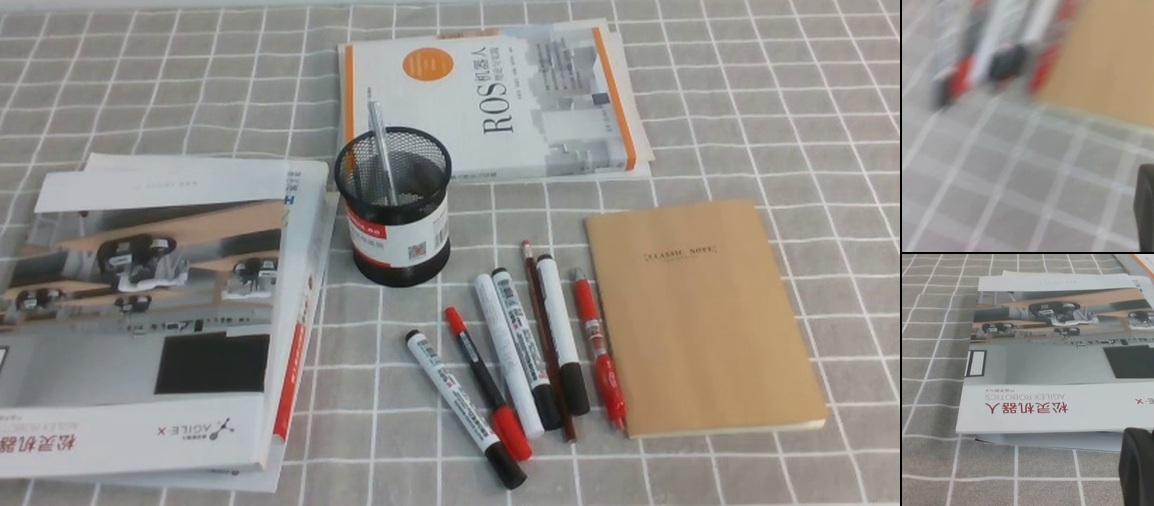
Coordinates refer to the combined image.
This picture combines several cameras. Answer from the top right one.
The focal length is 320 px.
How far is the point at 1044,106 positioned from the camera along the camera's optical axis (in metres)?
0.309

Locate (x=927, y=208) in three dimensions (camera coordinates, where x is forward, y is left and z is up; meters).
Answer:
(0.280, 0.087, -0.072)

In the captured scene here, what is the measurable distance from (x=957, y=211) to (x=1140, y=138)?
0.172m

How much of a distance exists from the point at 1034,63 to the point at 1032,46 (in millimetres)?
26

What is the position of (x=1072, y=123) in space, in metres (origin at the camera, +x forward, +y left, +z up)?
(0.301, -0.042, 0.002)

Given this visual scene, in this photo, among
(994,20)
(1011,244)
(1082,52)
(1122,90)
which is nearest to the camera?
(1011,244)

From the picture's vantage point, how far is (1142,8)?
33.5 centimetres

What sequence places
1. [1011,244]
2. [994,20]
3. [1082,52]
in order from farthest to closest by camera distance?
[994,20], [1082,52], [1011,244]

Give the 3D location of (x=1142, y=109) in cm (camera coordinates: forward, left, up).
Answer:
(28.3, -10.2, 1.5)

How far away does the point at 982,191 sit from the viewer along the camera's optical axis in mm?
280

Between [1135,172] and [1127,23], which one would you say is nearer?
[1135,172]

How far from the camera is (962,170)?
0.292 m

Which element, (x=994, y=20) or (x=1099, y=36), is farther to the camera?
(x=994, y=20)

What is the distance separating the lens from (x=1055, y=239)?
10.00 inches

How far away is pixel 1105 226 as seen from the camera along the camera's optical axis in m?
0.253

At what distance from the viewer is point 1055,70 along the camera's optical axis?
32.5cm

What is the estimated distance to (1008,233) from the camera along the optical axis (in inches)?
10.24

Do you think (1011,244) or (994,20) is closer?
(1011,244)

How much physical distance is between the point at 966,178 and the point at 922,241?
0.061m

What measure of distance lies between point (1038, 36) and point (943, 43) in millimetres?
108

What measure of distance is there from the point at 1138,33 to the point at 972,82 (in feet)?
0.582

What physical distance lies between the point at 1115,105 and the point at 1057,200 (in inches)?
4.02

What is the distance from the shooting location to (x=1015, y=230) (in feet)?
0.855
